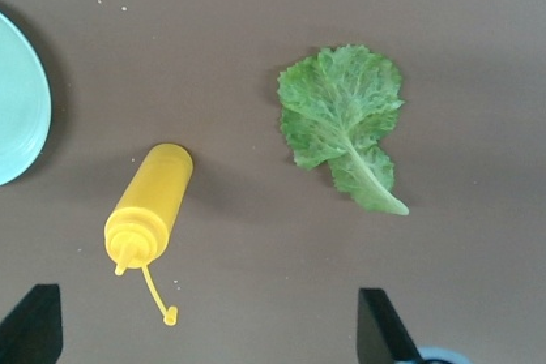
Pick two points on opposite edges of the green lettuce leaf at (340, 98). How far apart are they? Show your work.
Physical size: about 13.8 cm
Endpoints: (339, 47), (344, 192)
Size in pixels = sqrt((344 - 339)^2 + (192 - 47)^2) = 145 px
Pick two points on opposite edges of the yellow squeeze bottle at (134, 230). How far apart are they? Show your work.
Physical size: about 4.9 cm
Endpoints: (104, 227), (171, 234)
Size in pixels = sqrt((171 - 104)^2 + (234 - 227)^2) = 67 px
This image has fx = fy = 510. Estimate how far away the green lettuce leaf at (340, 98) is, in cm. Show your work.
Depth = focal length * physical size / size in pixels = 510 * 13.8 / 145 = 48.5 cm
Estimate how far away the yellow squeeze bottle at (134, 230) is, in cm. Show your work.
Depth = focal length * physical size / size in pixels = 510 * 4.9 / 67 = 37.3 cm
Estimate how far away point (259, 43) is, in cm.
46.0
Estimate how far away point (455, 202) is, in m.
0.50
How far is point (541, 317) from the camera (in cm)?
54.0
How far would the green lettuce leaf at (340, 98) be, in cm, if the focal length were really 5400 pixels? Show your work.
Depth = focal length * physical size / size in pixels = 5400 * 13.8 / 145 = 513.9 cm
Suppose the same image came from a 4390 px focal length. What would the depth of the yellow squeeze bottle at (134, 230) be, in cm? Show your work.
Depth = focal length * physical size / size in pixels = 4390 * 4.9 / 67 = 321.1 cm
